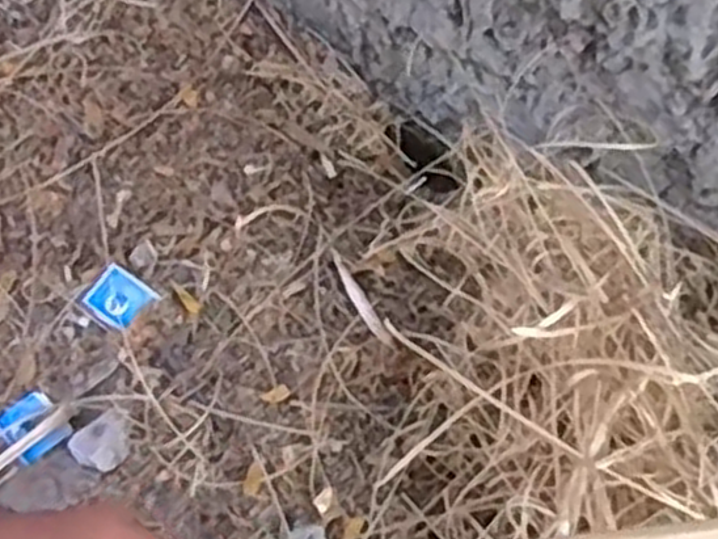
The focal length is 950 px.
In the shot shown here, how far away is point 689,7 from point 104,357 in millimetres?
681

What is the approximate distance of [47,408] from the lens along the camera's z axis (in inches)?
38.68

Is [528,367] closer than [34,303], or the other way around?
[528,367]

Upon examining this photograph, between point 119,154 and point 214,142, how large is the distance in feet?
0.365

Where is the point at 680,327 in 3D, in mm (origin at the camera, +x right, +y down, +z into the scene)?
(305, 56, 906)

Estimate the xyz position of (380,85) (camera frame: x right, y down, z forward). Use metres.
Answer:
(0.026, -0.228, 1.204)

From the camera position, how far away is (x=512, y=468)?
34.48 inches

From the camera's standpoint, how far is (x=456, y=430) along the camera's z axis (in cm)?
91.2

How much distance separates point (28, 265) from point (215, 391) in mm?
266

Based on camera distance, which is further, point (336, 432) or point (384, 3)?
point (384, 3)

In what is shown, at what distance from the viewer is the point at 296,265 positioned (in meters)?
1.051

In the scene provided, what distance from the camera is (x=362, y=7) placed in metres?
1.137

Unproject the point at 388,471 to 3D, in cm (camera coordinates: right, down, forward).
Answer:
(2.8, 19.6, 90.8)

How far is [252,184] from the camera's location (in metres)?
1.110

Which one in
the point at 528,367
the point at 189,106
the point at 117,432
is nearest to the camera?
the point at 528,367

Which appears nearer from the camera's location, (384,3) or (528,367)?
(528,367)

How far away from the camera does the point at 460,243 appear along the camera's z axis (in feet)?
3.109

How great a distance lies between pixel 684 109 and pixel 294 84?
18.29 inches

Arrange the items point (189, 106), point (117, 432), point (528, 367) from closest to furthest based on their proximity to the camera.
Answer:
1. point (528, 367)
2. point (117, 432)
3. point (189, 106)

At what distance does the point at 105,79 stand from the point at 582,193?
23.20 inches

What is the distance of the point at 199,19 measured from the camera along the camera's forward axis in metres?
1.216

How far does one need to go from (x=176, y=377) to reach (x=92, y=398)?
9.2 cm

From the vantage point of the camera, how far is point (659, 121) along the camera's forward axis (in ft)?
3.269
